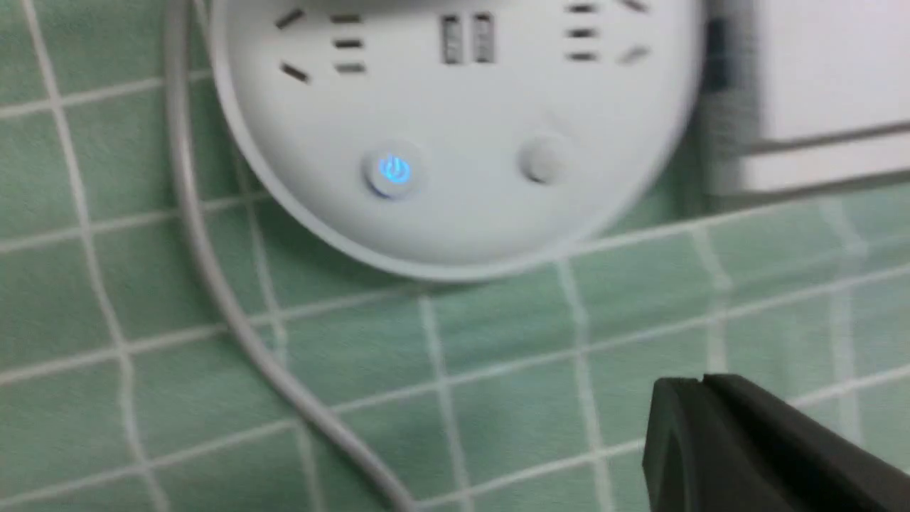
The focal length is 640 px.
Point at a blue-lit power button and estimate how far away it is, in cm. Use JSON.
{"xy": [393, 164], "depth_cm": 17.7}
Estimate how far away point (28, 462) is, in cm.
20.4
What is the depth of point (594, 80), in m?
0.18
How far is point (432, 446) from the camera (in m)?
0.22
